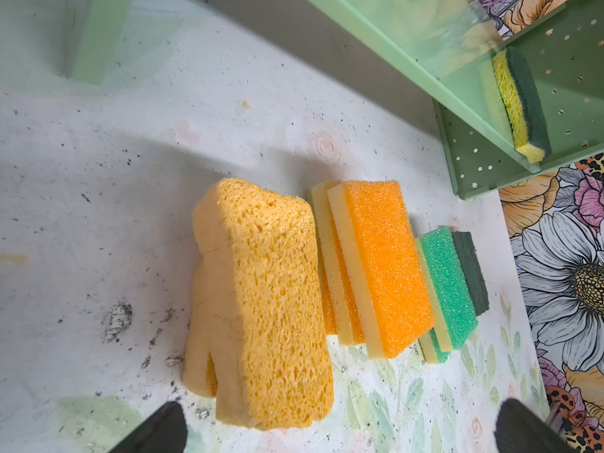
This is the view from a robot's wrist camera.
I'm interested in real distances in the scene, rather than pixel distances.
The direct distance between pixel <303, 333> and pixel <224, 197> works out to 7.4 centimetres.
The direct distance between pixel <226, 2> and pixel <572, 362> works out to 84.4 centimetres.
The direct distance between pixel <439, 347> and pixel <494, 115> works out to 22.6 centimetres.
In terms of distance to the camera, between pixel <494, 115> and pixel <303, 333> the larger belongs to pixel <494, 115>.
